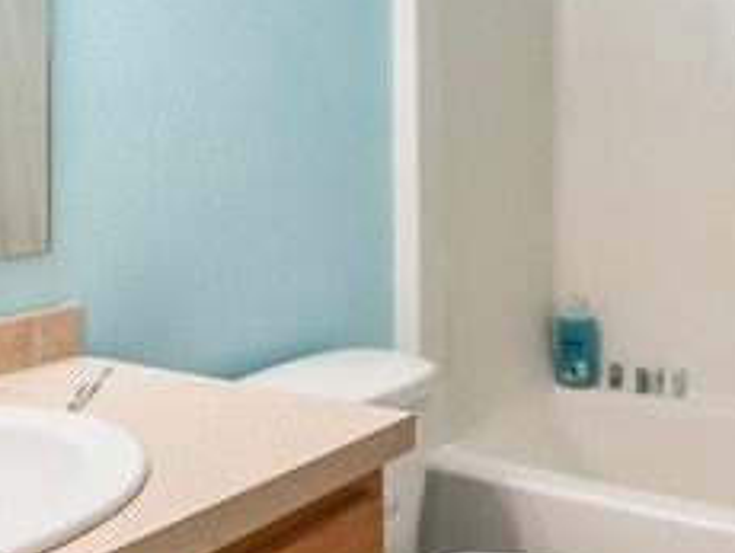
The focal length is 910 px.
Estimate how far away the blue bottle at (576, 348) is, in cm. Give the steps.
Edges: (574, 296), (577, 389)
Actual span ≈ 25.4 cm
Span in the image = √((577 − 574)² + (389 − 296)²) = 93 px
Distance from the camera = focal length × actual span / span in the image = 910 × 25.4 / 93 = 248.5 cm
